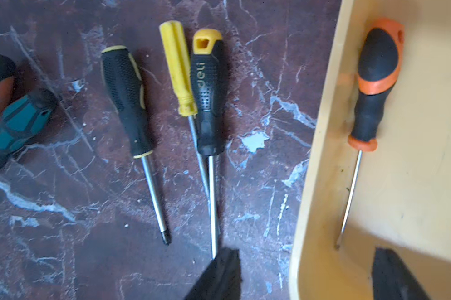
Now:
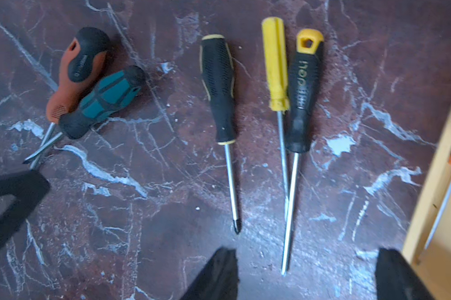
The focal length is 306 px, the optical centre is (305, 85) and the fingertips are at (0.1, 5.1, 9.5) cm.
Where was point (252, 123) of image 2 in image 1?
[169, 131]
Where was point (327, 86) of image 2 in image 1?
[236, 84]
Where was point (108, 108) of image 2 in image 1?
[18, 136]
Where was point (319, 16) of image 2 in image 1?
[219, 14]
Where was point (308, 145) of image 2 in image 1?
[221, 146]
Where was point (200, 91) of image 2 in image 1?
[111, 106]
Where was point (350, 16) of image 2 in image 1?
[249, 11]
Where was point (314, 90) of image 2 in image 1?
[219, 91]
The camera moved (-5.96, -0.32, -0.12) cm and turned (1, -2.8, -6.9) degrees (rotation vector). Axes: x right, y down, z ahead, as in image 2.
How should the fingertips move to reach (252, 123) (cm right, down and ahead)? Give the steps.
In image 1: (169, 131)
Lens distortion: small
Corrected for the turn = (169, 131) rotated by (-1, 2.8, 6.9) degrees = (181, 120)
Parallax in x = 181 - 252 = -71 px
Pixels from centre = 181 - 305 = -124 px
Depth = (focal length × move right - pixels from centre × move ahead) / parallax = (306 × (-5.96) - (-124) × (-0.12)) / (-71) = (-1823.76 - 14.88) / (-71) = -1838.64 / (-71) = 25.9 cm
Right of the camera ≈ -4.5 cm
Down from the camera ≈ 3.0 cm
From the fingertips = (right, down, depth) - fingertips = (-4.5, 3.0, 25.9) - (0.1, 5.1, 9.5) = (-4.6, -2.1, 16.4) cm
If I closed now, would that point be between the fingertips? no
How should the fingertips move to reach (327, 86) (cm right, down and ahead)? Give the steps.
In image 1: (236, 84)
Lens distortion: small
Corrected for the turn = (236, 84) rotated by (-1, 2.8, 6.9) degrees = (252, 82)
Parallax in x = 252 - 327 = -75 px
Pixels from centre = 252 - 305 = -53 px
Depth = (focal length × move right - pixels from centre × move ahead) / parallax = (306 × (-5.96) - (-53) × (-0.12)) / (-75) = (-1823.76 - 6.36) / (-75) = -1830.12 / (-75) = 24.4 cm
Right of the camera = (x - centre x) × depth / focal length = (327 - 305) × 24.4 / 306 = 1.8 cm
Down from the camera = (y - centre y) × depth / focal length = (86 - 85) × 24.4 / 306 = 0.1 cm
From the fingertips = (right, down, depth) - fingertips = (1.8, 0.1, 24.4) - (0.1, 5.1, 9.5) = (1.7, -5.0, 14.9) cm
If I closed now, would that point be between the fingertips? no
